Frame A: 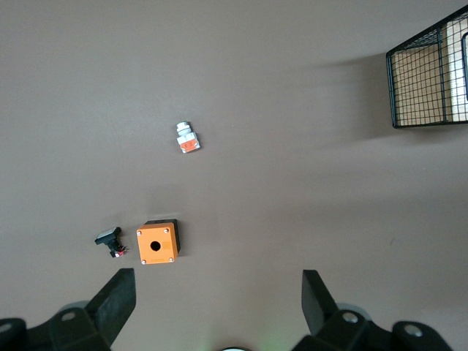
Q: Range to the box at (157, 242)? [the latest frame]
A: 0.601 meters
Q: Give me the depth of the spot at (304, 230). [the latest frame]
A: 0.638 meters
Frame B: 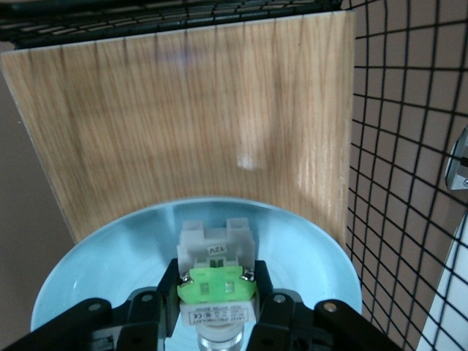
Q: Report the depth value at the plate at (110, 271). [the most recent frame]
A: 0.158 meters
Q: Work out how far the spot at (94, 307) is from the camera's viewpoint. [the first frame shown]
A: 0.115 meters
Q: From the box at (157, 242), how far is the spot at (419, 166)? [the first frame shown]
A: 0.591 meters
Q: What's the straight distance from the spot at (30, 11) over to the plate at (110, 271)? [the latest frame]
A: 0.127 meters
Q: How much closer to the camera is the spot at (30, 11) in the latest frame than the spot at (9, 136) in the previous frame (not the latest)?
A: 0.542 meters
